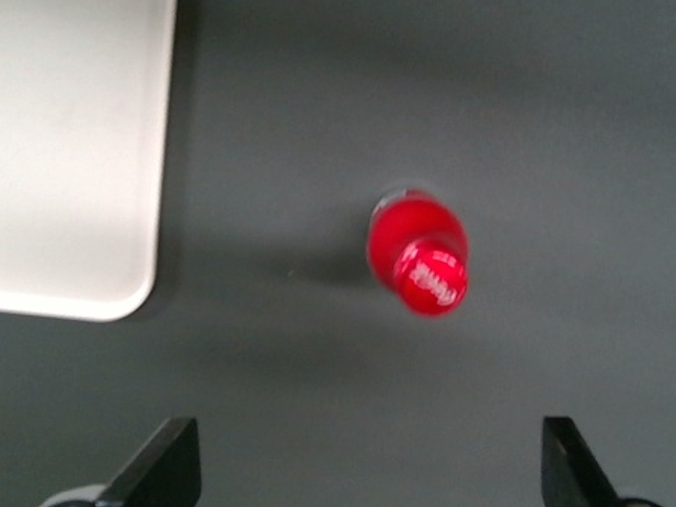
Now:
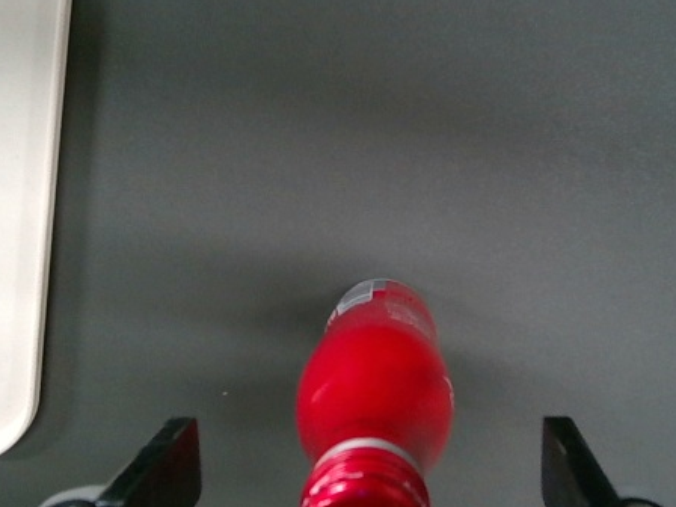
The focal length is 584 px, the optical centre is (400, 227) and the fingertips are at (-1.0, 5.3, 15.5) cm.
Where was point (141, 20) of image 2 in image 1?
out of view
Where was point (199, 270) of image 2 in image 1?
[274, 181]
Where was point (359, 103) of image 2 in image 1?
[392, 57]
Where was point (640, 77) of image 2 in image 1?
[599, 39]
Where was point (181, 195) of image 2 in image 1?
[259, 124]
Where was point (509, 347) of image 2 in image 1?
[501, 238]
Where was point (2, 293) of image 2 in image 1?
[125, 198]
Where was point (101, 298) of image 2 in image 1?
[200, 200]
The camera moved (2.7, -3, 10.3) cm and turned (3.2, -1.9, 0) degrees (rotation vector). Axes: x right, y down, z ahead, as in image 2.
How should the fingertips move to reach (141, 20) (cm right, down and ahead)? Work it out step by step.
In image 1: out of view, so can't triangulate
Depth by eye ~ 27.8 cm
Right of the camera ~ -12.5 cm
Down from the camera ~ -10.0 cm
From the fingertips = (right, down, depth) - fingertips = (-12.5, -10.0, 27.8) - (-1.0, 5.3, 15.5) = (-11.5, -15.3, 12.3) cm
Between the fingers? no
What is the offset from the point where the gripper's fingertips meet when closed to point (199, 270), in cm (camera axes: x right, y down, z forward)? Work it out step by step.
In image 1: (274, 181)
Lens distortion: small
Without the rotation = (274, 181) rotated by (-3.2, 1.9, 0) degrees = (294, 214)
Parallax in x = 294 - 199 = 95 px
Pixels from centre = 294 - 400 = -106 px
Depth = (focal length * move right - pixels from centre * move ahead) / parallax = (584 * 2.7 - (-106) * 10.3) / 95 = (1576.8 - (-1091.8)) / 95 = 2668.6 / 95 = 28.1 cm
Right of the camera = (x - centre x) * depth / focal length = (199 - 400) * 28.1 / 584 = -9.7 cm
Down from the camera = (y - centre y) * depth / focal length = (270 - 227) * 28.1 / 584 = 2.1 cm
From the fingertips = (right, down, depth) - fingertips = (-9.7, 2.1, 28.1) - (-1.0, 5.3, 15.5) = (-8.7, -3.2, 12.6) cm
Between the fingers? no
